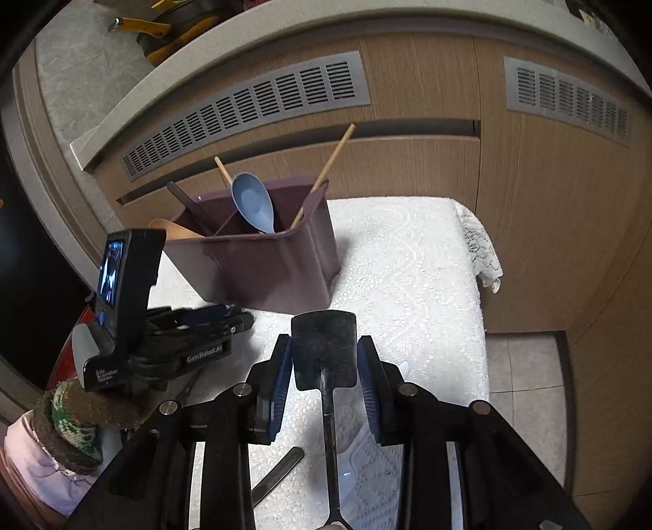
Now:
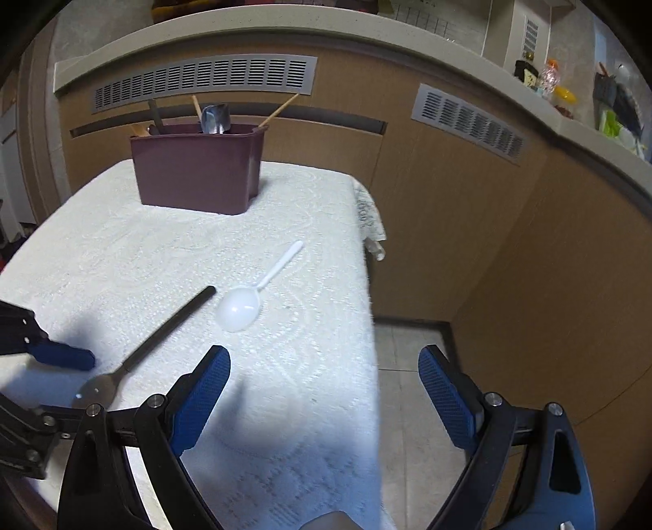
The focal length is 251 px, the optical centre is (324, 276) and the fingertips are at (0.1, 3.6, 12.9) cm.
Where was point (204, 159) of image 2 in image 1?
[255, 261]
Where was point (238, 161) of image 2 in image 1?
[294, 262]
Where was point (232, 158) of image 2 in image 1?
[286, 260]
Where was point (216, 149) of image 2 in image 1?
[263, 251]
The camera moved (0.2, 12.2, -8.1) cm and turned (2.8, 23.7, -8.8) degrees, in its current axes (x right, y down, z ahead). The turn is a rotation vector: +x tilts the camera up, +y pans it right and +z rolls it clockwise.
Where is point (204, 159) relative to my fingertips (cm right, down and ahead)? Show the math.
Match in image 1: (255, 261)
Lens distortion: too large to triangulate
Depth by eye: about 24.8 cm
Right of the camera: about -14.0 cm
Down from the camera: about -13.7 cm
From the fingertips = (right, down, depth) - fingertips = (-14.0, -13.7, 24.8) - (0.1, 3.6, 12.9) = (-14.1, -17.3, 11.9) cm
Is that point where the fingertips would close? no
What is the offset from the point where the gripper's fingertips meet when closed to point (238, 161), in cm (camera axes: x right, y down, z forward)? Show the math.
Match in image 1: (294, 262)
Lens distortion: too large to triangulate
Depth by eye: about 25.6 cm
Right of the camera: about -9.8 cm
Down from the camera: about -13.2 cm
From the fingertips = (right, down, depth) - fingertips = (-9.8, -13.2, 25.6) - (0.1, 3.6, 12.9) = (-9.9, -16.8, 12.7) cm
Is that point where the fingertips would close? no
